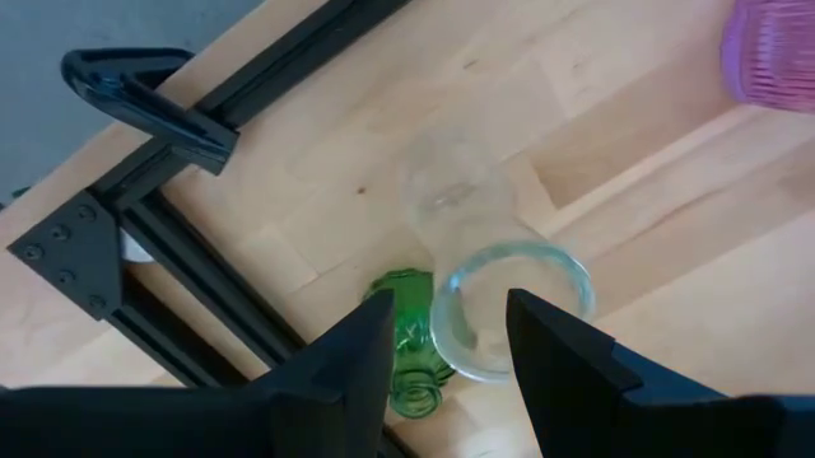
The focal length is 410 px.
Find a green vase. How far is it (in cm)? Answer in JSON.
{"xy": [414, 363], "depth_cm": 22.2}
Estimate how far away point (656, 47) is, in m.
0.217
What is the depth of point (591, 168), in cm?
24.4
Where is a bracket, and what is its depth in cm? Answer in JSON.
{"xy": [139, 96], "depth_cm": 18.5}
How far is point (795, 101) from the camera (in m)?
0.199
